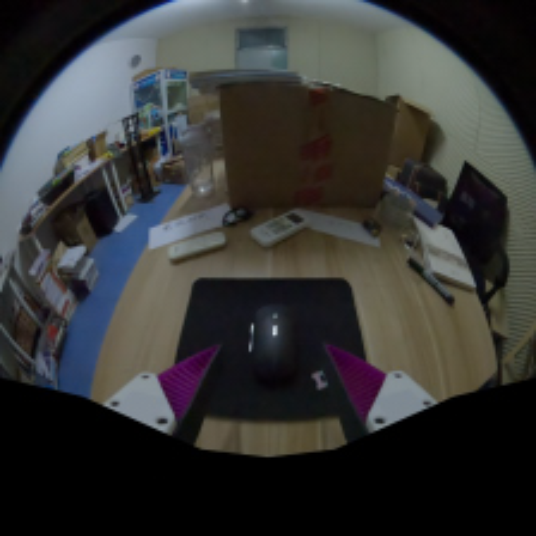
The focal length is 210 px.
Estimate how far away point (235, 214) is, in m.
0.472
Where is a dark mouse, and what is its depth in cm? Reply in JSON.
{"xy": [273, 345], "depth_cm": 22.2}
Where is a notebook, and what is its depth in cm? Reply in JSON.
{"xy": [443, 254], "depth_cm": 36.9}
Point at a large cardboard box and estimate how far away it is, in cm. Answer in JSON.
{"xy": [285, 147], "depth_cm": 38.7}
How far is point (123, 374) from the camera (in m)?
0.218
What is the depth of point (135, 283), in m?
0.342
